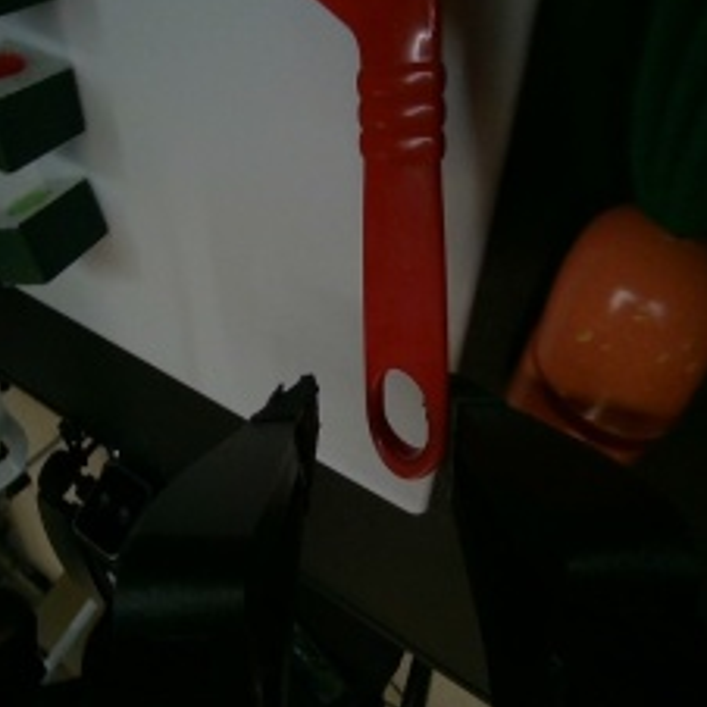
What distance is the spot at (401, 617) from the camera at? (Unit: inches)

Roughly 9.9 in.

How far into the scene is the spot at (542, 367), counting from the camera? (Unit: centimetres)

It's about 11.9 cm away.

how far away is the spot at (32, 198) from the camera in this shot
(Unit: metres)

Somewhere near 0.203 m.

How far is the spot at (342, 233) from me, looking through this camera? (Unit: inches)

Somewhere near 6.3 in.

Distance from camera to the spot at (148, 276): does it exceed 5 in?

Yes

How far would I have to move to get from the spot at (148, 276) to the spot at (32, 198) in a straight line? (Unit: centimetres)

It's about 5.1 cm.

